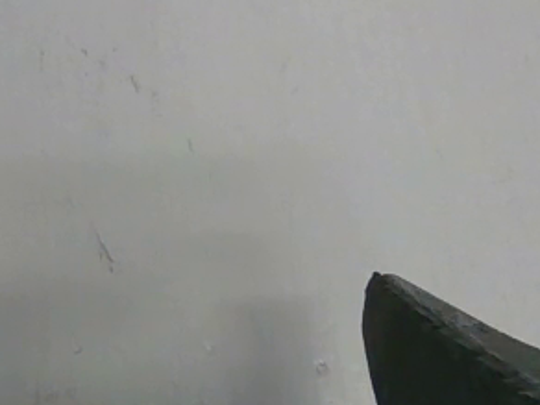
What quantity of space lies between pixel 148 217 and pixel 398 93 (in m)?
0.07

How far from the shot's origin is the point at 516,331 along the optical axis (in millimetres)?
197

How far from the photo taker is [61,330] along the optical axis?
0.18m

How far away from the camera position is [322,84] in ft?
0.68

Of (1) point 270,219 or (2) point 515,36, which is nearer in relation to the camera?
(1) point 270,219

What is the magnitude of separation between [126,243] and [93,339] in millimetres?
24

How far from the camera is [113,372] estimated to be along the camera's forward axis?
180mm

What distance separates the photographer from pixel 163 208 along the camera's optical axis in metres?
0.19

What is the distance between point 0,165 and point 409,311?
108mm

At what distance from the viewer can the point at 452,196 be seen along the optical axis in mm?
205

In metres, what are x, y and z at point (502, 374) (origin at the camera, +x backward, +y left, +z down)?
(-0.102, -0.027, 0.021)

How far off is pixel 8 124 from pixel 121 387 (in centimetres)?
7.0

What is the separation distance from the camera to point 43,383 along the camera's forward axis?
0.579 feet

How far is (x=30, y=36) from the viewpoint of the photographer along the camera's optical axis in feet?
0.66

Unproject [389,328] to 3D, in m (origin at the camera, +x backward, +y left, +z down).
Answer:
(-0.141, -0.019, 0.021)

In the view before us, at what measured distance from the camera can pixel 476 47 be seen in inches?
8.58

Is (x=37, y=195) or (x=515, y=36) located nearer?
(x=37, y=195)

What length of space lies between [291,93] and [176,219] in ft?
0.14

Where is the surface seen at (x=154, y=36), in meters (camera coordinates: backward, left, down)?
(-0.206, 0.030, -0.043)

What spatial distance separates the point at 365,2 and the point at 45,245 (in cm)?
10.5

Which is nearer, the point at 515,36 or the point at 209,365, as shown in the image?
the point at 209,365
